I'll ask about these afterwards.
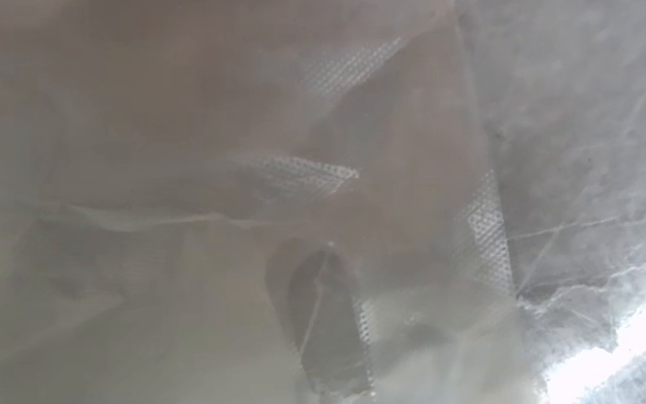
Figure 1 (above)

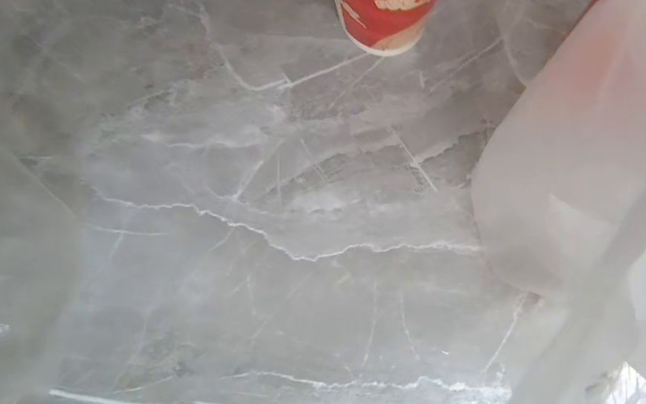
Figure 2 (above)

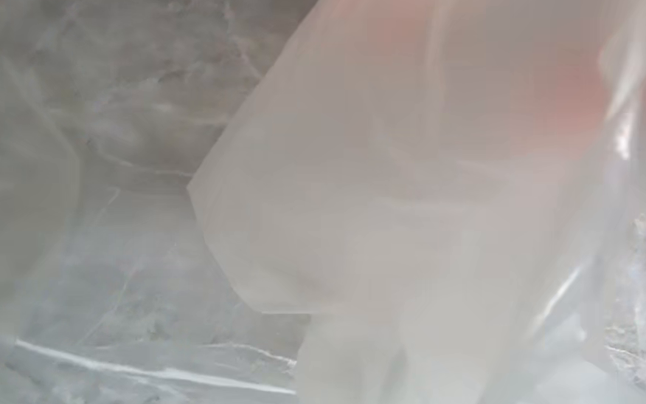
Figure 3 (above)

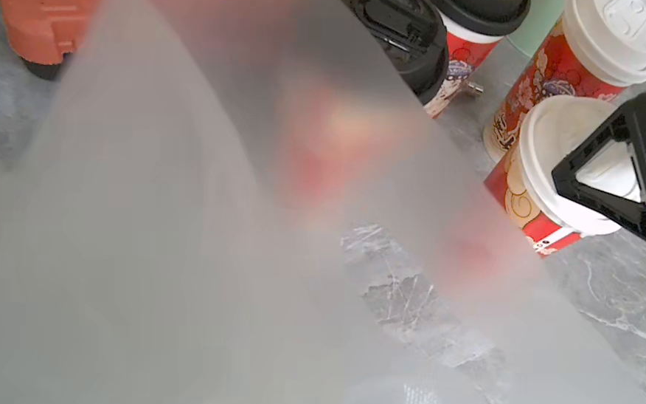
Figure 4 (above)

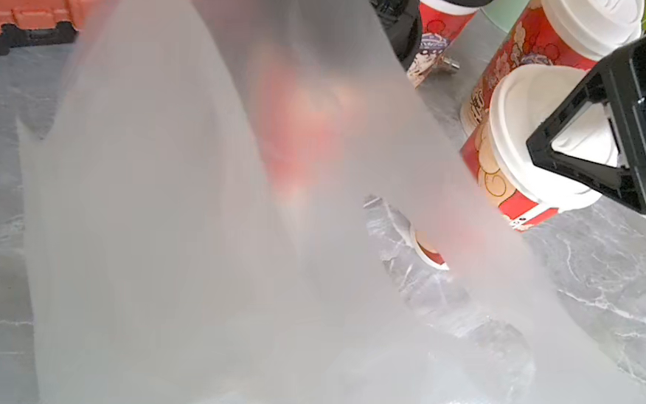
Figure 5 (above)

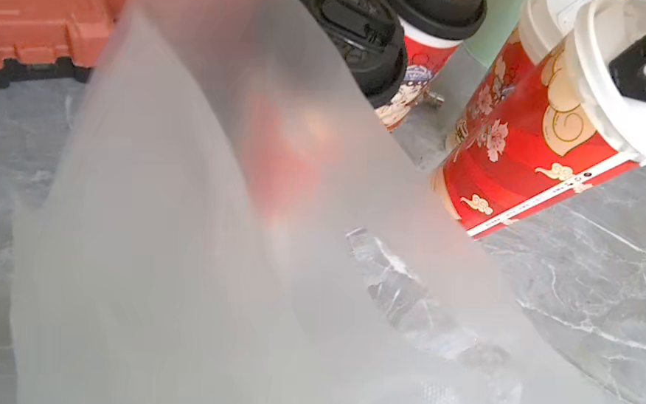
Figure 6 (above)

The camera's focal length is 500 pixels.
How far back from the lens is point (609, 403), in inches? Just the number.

16.5

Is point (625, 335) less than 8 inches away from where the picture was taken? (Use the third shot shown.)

No.

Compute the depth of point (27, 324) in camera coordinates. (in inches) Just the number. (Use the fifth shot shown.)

13.3

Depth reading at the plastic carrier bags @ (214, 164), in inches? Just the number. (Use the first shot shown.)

7.0

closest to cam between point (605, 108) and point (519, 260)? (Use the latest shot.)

point (605, 108)

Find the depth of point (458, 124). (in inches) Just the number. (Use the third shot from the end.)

19.5

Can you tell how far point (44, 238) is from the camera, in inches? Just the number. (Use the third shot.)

13.2

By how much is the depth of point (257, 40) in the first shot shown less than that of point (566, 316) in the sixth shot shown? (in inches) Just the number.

11.2

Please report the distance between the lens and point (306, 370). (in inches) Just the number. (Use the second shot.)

12.7

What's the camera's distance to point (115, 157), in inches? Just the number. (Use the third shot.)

13.8

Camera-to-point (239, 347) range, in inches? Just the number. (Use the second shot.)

12.8

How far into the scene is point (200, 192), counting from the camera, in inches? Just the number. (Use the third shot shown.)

13.6

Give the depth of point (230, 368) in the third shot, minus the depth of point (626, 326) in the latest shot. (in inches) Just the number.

-5.5

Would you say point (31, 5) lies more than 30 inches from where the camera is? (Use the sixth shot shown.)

No.

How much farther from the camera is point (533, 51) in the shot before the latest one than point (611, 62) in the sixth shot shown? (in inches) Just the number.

6.2

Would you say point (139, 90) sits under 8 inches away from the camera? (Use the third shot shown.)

No.

